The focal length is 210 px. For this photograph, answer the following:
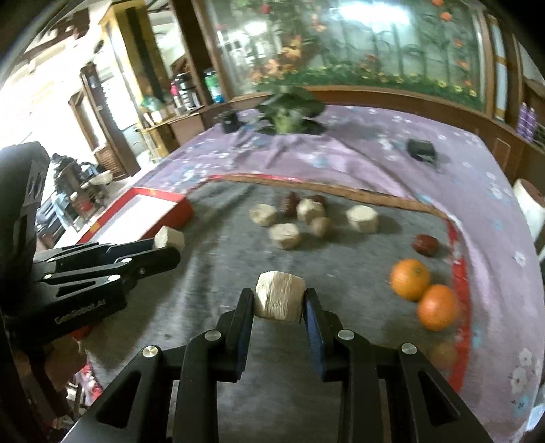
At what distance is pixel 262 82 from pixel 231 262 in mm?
1455

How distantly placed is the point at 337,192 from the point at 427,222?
0.11 meters

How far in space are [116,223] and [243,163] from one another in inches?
11.51

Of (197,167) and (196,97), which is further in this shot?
(196,97)

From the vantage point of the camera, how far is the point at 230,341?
75mm

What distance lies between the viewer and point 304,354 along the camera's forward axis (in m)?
0.14

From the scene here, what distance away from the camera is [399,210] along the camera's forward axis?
203 millimetres

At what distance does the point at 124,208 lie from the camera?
15.11 inches

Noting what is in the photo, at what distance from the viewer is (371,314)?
0.481 ft

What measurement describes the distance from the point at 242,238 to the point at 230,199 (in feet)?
0.26

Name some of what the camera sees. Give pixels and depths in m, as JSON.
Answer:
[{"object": "pale squarish chunk", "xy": [279, 295], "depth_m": 0.108}]

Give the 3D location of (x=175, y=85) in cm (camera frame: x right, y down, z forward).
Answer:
(-92.5, -147.4, 139.7)

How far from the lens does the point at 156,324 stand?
7.00 inches

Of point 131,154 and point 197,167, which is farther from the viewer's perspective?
point 131,154

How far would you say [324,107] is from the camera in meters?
0.37

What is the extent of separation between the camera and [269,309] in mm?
107

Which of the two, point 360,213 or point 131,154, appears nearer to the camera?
point 360,213

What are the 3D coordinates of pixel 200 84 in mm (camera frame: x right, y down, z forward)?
(-587, -1247, 1243)
